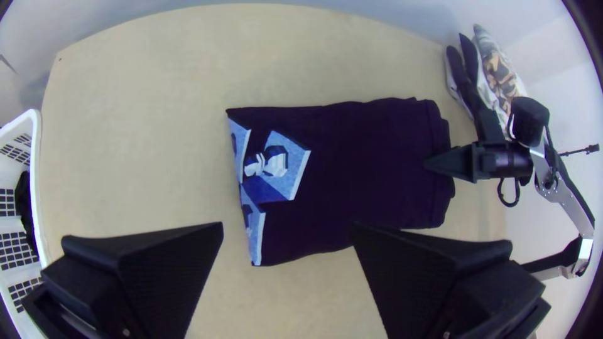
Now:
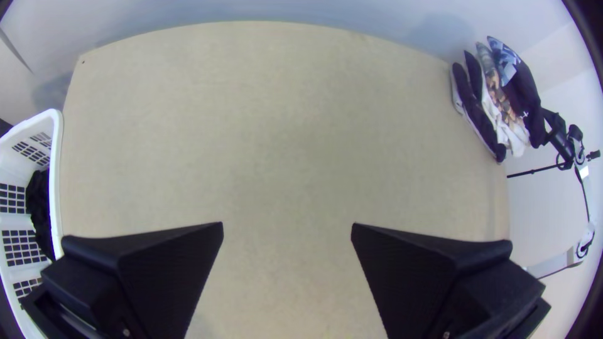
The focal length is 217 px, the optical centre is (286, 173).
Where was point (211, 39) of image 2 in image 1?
[192, 28]
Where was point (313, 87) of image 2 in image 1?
[299, 72]
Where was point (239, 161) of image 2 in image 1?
[222, 154]
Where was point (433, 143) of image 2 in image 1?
hidden
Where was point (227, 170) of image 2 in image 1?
[209, 164]
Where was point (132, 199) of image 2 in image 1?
[115, 199]
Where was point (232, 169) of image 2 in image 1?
[215, 163]
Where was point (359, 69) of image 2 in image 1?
[349, 53]
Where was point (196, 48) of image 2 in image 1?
[176, 38]
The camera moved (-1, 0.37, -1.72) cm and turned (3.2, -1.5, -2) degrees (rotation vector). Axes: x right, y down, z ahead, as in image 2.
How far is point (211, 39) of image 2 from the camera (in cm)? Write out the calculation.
In image 1: (192, 28)
Lens distortion: too large to triangulate
Depth by eye ~ 30.3 cm
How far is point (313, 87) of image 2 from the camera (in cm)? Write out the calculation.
In image 1: (299, 72)
Lens distortion: too large to triangulate
Depth by eye ~ 32.7 cm
